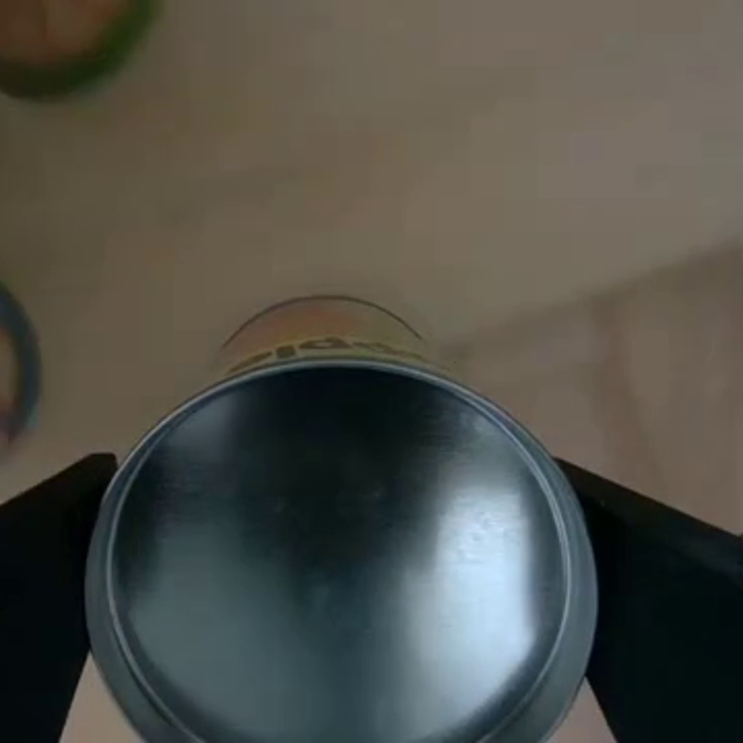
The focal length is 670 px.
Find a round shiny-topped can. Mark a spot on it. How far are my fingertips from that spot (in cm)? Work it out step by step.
Where the fingertips would meet: at (338, 495), depth ≈ 11.0 cm
Round shiny-topped can: at (343, 587), depth ≈ 9.0 cm
Ahead = object depth − fingertip depth = 9.0 − 11.0 = -2.0 cm
Right of the fingertips ≈ -0.1 cm
Down from the fingertips ≈ 0.9 cm
Total distance = √(ahead² + right² + down²) = √((-2.0)² + (-0.1)² + 0.9²) = 2.2 cm
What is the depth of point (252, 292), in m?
0.185
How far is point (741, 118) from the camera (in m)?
0.170
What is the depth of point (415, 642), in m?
0.089
